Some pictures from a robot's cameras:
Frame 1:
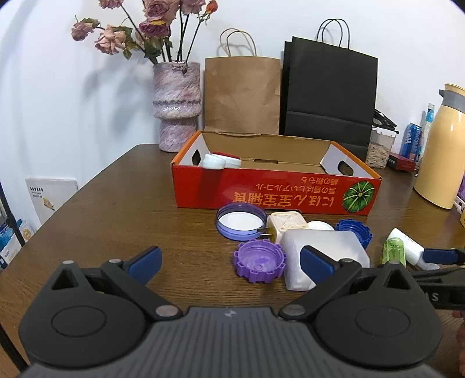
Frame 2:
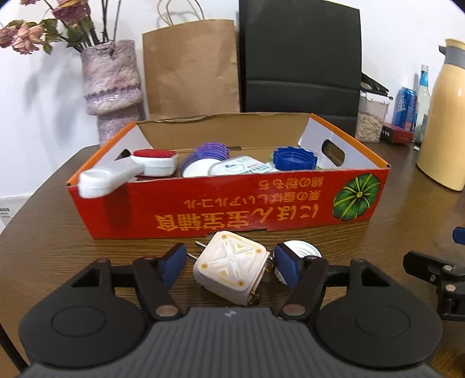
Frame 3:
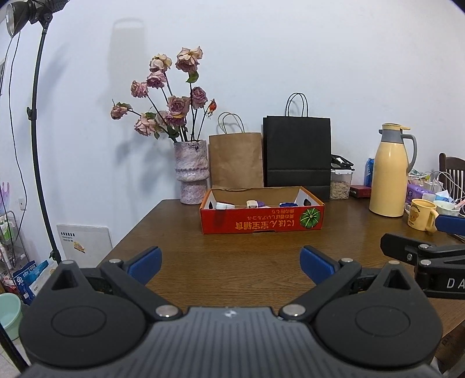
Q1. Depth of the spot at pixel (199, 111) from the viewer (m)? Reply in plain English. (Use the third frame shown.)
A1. Close to 0.848 meters.

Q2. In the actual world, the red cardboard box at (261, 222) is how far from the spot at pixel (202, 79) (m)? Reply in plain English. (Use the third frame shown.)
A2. Best guess: 0.636 meters.

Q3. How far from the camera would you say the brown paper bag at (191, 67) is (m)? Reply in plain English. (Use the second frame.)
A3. 0.383 meters or so.

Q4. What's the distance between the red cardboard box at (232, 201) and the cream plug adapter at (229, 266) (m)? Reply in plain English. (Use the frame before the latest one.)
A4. Just about 0.066 meters.

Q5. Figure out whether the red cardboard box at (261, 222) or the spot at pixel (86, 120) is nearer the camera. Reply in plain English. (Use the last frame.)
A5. The red cardboard box at (261, 222) is nearer.

